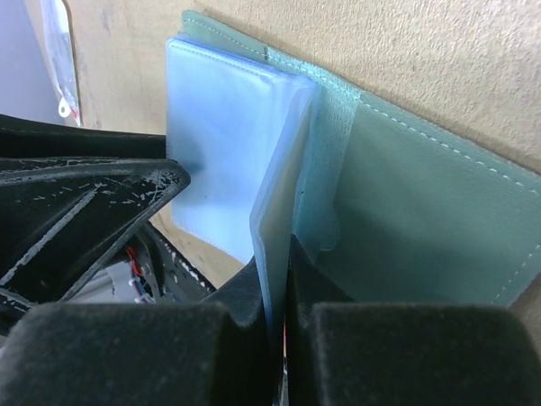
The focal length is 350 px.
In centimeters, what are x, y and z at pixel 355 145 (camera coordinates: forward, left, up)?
(11.1, -2.7, 1.8)

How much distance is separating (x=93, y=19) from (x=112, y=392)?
322 millimetres

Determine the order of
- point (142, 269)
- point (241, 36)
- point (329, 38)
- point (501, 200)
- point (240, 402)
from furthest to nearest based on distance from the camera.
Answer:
1. point (142, 269)
2. point (241, 36)
3. point (329, 38)
4. point (501, 200)
5. point (240, 402)

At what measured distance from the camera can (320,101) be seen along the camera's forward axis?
11.6 cm

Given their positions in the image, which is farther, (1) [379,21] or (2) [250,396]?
(1) [379,21]

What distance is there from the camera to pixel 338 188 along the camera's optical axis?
123 millimetres

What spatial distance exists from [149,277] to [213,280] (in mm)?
147

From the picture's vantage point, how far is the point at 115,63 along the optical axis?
272 mm

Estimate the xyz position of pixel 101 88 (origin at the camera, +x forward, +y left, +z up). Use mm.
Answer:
(328, 155, 105)

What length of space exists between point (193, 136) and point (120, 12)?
139 mm

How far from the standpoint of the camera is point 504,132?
0.08 m

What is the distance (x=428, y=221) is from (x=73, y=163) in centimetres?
12.6

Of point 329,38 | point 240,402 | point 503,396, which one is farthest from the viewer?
point 329,38

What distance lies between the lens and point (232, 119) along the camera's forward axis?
0.14m

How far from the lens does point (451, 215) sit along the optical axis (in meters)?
0.09

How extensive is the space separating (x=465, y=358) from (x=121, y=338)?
3.1 cm

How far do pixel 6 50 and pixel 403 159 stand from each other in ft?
2.07

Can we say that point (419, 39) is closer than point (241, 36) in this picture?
Yes

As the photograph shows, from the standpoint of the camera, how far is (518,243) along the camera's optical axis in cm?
8.2

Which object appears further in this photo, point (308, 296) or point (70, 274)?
point (70, 274)

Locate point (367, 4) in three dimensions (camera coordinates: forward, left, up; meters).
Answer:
(0.092, -0.026, 0.053)

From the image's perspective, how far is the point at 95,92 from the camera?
351 mm

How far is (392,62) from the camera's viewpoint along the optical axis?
93 mm
